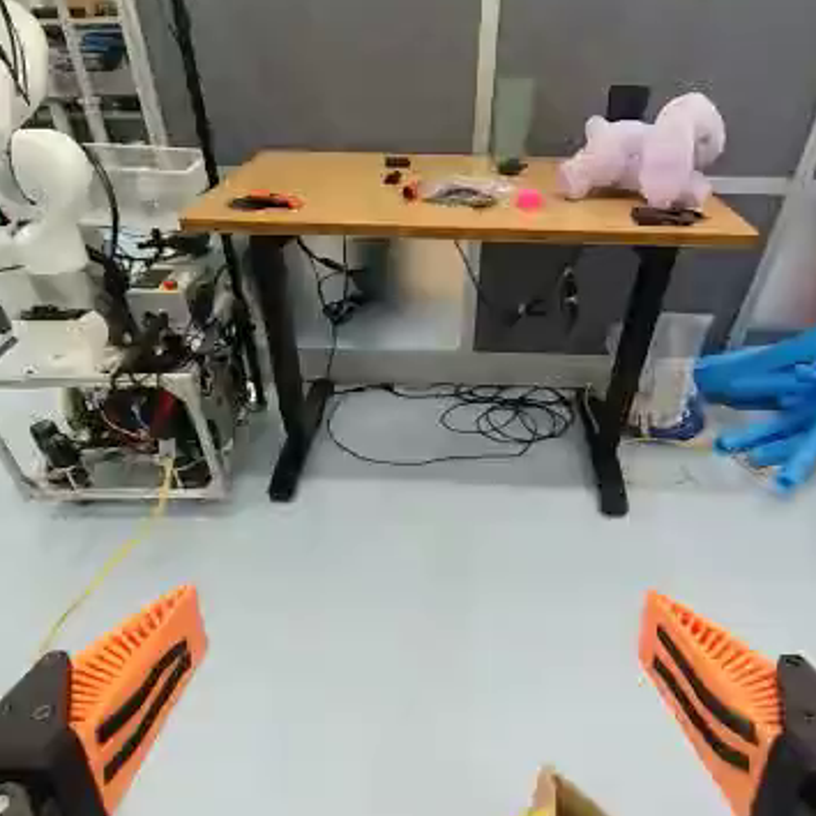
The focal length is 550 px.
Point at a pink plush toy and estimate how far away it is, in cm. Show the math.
Position in the image: (658, 160)
Edges: (584, 149), (722, 149)
Span in pixels = 722 - 584 = 138 px
Real span ≈ 26.6 cm
Depth = focal length × real span / span in pixels = 550 × 26.6 / 138 = 106.0 cm
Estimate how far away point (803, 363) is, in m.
1.585
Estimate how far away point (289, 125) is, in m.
1.365
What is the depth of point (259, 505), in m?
1.461
